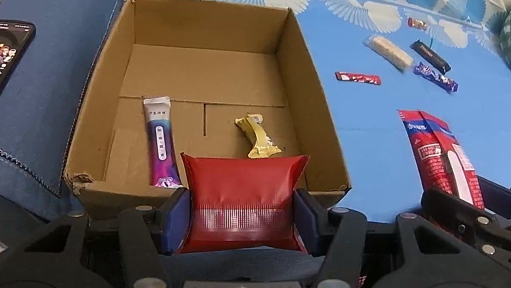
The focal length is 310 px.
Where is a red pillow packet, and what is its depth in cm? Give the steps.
Pixel: (243, 201)
Edges: (243, 247), (244, 158)
Span in the image = √((244 − 243)² + (247 − 158)²) = 89 px
True span ≈ 4.4 cm
Depth = focal length × true span ÷ span in the image = 310 × 4.4 ÷ 89 = 15.3 cm
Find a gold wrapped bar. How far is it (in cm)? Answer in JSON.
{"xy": [256, 135], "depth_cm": 40.6}
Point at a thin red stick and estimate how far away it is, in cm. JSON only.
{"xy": [358, 77], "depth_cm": 61.2}
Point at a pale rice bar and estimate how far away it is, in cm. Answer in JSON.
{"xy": [388, 52], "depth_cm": 66.2}
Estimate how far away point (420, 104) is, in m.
0.591
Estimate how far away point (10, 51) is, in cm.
29.3
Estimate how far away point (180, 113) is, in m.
0.456
